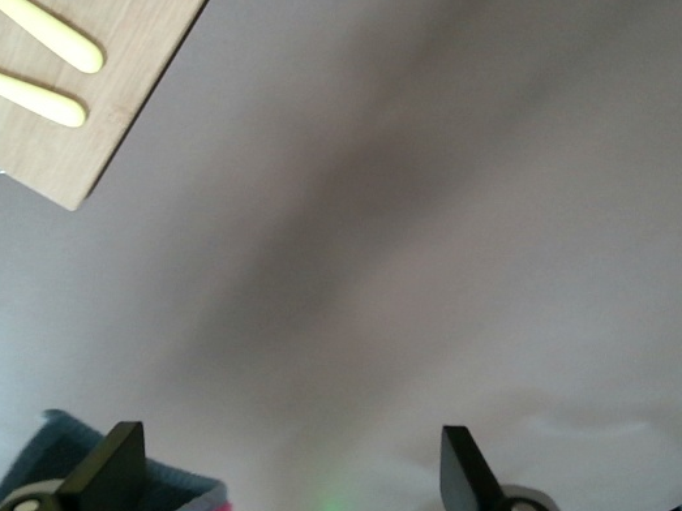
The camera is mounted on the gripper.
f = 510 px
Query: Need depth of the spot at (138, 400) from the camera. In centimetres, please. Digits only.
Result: 60.7
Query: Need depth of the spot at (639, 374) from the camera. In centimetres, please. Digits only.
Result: 55.3
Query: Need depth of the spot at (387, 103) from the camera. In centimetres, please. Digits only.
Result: 36.9
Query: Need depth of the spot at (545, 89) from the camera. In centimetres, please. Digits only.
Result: 36.0
